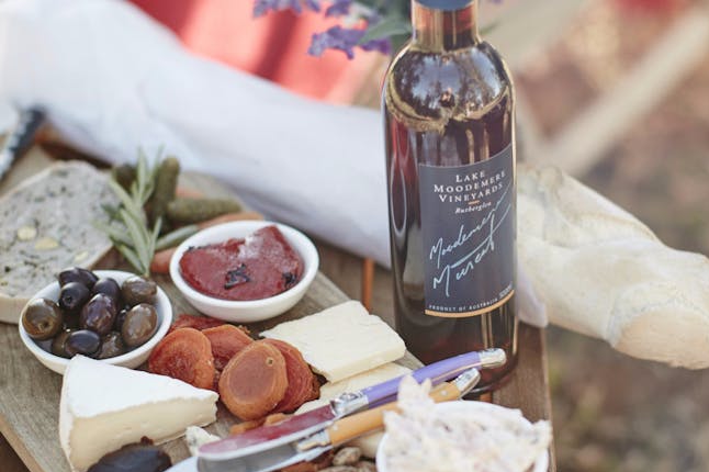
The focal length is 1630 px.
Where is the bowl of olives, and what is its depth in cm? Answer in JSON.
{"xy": [96, 318], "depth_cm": 86.5}
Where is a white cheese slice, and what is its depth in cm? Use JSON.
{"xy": [123, 409], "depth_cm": 80.4}
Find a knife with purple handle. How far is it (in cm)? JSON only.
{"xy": [344, 407], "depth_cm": 81.4}
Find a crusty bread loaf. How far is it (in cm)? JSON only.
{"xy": [621, 278], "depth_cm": 90.1}
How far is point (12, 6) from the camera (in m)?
1.19
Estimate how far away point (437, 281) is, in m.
0.86
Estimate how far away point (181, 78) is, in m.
1.13
